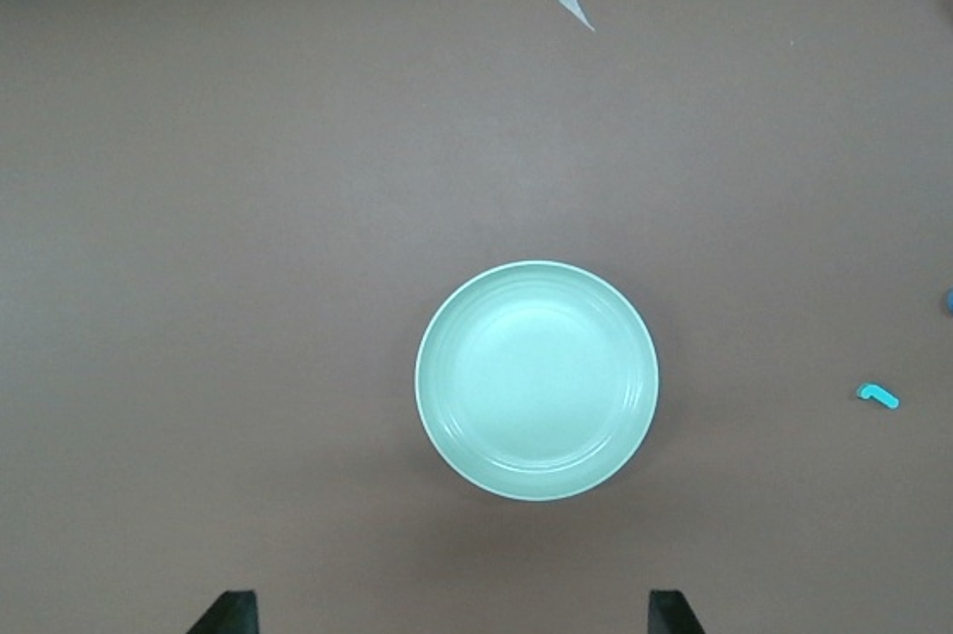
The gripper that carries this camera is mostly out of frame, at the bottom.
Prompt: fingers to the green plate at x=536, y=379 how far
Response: 39.8cm

